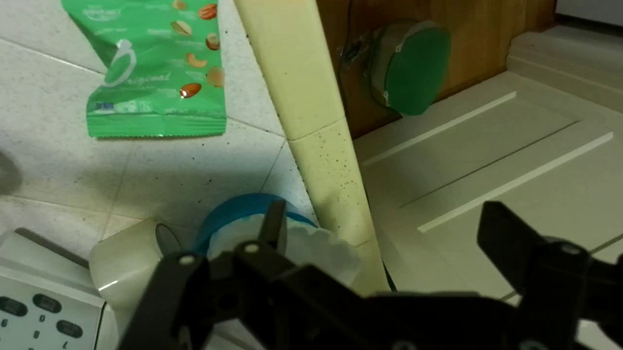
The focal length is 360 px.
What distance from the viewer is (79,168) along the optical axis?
0.859 ft

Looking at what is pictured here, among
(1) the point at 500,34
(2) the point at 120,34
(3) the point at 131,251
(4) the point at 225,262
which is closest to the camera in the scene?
(4) the point at 225,262

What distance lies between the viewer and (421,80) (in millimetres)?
1103

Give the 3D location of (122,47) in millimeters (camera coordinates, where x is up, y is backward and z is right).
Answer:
(76, -214, -112)

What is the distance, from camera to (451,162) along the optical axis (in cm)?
113.8

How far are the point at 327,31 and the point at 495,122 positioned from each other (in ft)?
2.126

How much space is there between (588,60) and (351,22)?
76.2cm

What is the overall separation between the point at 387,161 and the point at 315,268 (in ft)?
3.833

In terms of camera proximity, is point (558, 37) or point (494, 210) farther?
point (558, 37)

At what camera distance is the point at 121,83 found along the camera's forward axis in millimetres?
219

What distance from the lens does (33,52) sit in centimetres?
21.9

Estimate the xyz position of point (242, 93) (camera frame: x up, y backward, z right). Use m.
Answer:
(0.062, -0.271, -0.052)

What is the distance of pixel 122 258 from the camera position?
0.266 metres

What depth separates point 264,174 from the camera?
12.32 inches

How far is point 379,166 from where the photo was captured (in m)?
1.219

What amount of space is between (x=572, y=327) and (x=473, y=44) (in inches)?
57.62

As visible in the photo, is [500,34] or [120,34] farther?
[500,34]

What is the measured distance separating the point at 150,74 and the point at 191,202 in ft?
0.388

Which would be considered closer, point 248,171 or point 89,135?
point 89,135

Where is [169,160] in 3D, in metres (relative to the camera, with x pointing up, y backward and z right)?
(0.011, -0.280, -0.110)

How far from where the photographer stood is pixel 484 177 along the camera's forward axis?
1.056 metres

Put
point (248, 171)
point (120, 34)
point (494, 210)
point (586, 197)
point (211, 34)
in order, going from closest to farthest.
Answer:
point (494, 210) < point (120, 34) < point (211, 34) < point (248, 171) < point (586, 197)

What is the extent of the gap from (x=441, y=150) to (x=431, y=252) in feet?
1.399
